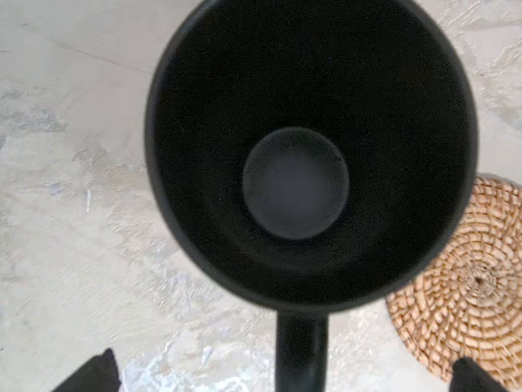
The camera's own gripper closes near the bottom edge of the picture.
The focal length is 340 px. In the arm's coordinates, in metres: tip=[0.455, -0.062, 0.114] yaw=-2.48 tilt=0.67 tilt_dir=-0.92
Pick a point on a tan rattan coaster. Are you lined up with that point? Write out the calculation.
Tan rattan coaster: pixel (490, 303)
Where the gripper would land if it went straight down: (279, 378)
Offset right in the image ≈ 0.117 m
Offset up in the image ≈ 0.008 m
Image right, in the arm's axes = (cos(yaw), sin(yaw)) = (cos(-2.48), sin(-2.48)) = (-0.789, -0.614)
Image up, in the arm's axes = (-sin(yaw), cos(yaw)) = (0.614, -0.789)
Move = offset right * image right + offset up * image up = 0.117 * (-0.789, -0.614) + 0.008 * (0.614, -0.789) = (-0.087, -0.078) m
Goal = tip + move = (0.455, -0.062) + (-0.087, -0.078) = (0.368, -0.140) m
Length of the move = sqrt((-0.087)^2 + (-0.078)^2) = 0.117 m
Lined up (within 0.02 m)? 0.117 >= 0.02, so no
